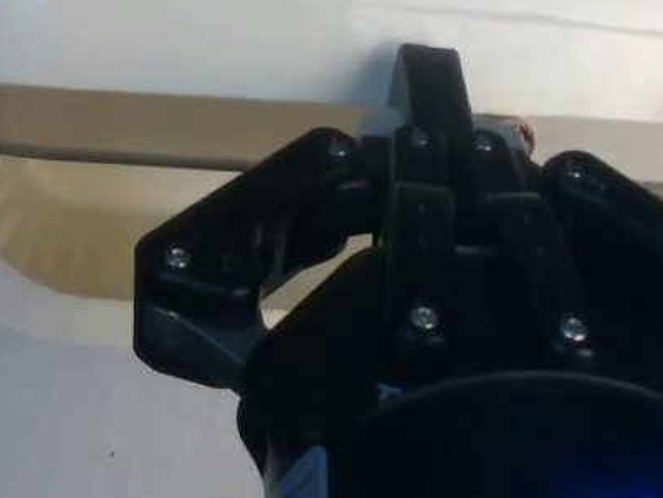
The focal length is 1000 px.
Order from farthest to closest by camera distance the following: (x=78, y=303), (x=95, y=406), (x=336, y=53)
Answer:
1. (x=95, y=406)
2. (x=78, y=303)
3. (x=336, y=53)

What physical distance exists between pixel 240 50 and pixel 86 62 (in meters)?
0.040

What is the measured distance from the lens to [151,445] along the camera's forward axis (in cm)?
57.3

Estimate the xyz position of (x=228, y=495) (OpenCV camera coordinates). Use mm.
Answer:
(-60, 145, 589)

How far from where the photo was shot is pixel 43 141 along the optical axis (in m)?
0.254

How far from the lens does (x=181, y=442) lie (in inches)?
22.64

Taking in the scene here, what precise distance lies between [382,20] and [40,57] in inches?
3.47

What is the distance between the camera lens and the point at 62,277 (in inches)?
16.20

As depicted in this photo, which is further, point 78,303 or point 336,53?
point 78,303

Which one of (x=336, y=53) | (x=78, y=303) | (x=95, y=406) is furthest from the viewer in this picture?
(x=95, y=406)

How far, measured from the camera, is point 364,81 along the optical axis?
0.884 ft

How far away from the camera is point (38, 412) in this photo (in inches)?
21.96

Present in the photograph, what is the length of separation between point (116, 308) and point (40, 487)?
223mm

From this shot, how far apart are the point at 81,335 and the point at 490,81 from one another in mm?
203

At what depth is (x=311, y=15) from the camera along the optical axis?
10.30 inches

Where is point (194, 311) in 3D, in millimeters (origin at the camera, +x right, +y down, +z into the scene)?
(-22, 10, 158)

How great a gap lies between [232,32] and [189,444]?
362mm

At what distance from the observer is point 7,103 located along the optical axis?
0.826 ft

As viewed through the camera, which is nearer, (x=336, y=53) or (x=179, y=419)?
(x=336, y=53)

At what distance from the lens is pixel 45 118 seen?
252 mm

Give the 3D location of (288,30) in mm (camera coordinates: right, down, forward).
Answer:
(-11, -57, 263)

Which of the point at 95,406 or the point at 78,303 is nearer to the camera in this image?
the point at 78,303
